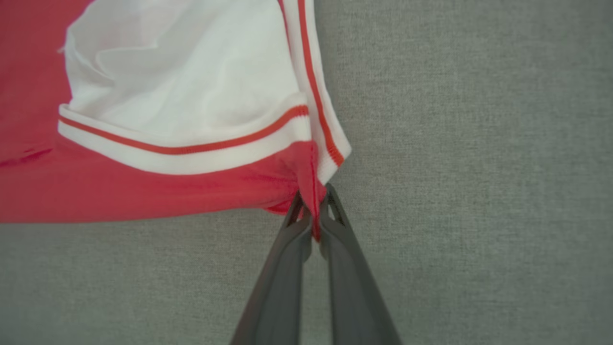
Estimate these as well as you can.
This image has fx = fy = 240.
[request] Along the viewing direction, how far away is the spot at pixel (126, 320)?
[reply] 142 millimetres
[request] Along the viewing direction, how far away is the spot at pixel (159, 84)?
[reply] 131 millimetres
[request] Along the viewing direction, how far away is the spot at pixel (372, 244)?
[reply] 122 millimetres
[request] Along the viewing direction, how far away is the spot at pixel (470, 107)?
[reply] 121 millimetres
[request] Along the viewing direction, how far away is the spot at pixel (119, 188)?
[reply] 133 millimetres
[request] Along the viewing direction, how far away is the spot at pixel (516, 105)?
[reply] 119 millimetres
